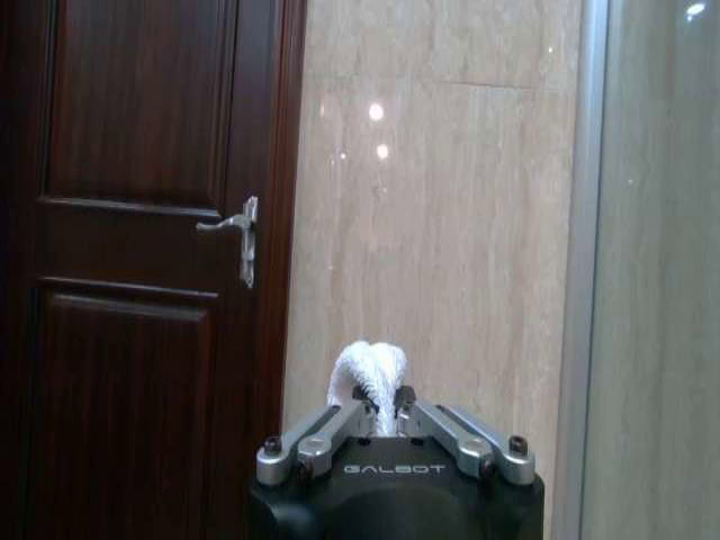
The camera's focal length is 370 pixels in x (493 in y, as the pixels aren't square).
1. is point 163,415 closer than 20 inches to the camera
no
2. Compute the depth of point 80,97 in camera coordinates. [inches]
32.4
3. Estimate the true distance between point 304,88 and point 163,415. [inches]
23.7
4. Estimate the camera's range to point 592,458. [inches]
23.9
5. What depth does the camera see point 349,134 at (inches)?
26.5
6. Give the depth of point 359,268 relative to the camera. [inches]
26.2
7. How far into the scene is point 435,244, counting from the camera (inches)?
25.7
8. How far from the camera would you say point 304,88 is (inches)?
26.6
